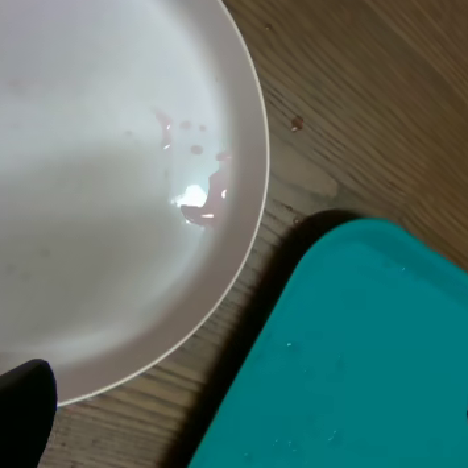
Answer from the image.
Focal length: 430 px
the plate at x=54, y=153 forward separation from the gripper tips along the gripper's axis (inches) = 3.8
fingertip-to-turquoise tray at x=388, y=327 lateral offset (inches; use signs: + is right) = +3.1
the plate at x=54, y=153 left/right from fingers (inches; positive means right) = -3.3
the turquoise tray forward distance from tips along the gripper's axis (inches) = 5.6
